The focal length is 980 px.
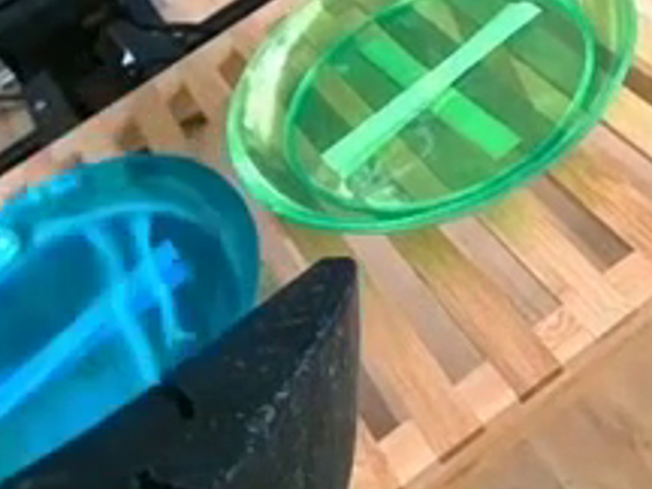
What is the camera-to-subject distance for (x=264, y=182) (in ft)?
1.162

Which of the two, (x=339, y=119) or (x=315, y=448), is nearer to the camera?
(x=315, y=448)

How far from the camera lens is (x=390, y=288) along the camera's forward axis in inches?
12.56

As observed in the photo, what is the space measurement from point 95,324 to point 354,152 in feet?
0.365

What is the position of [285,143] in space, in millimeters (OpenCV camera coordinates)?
(-14, -39, 377)

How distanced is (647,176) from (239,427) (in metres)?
0.258

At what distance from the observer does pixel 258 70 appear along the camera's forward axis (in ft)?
1.323

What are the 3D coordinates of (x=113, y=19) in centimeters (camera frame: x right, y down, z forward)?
(-14.8, -15.9, 69.8)

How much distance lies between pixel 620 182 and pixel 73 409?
19.5cm

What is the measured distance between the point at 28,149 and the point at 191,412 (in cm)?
74.7

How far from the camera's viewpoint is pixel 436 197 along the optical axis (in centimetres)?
32.7

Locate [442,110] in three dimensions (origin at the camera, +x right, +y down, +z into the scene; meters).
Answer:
(0.044, -0.050, 0.357)

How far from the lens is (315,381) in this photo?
8.2cm

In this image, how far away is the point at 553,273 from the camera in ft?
0.968

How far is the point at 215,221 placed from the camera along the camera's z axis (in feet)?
1.197

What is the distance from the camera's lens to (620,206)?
30.0 centimetres

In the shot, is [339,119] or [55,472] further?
[339,119]

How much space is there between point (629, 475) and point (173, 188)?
229 millimetres

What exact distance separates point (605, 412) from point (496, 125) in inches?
6.91

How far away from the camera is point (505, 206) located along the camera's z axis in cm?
32.0
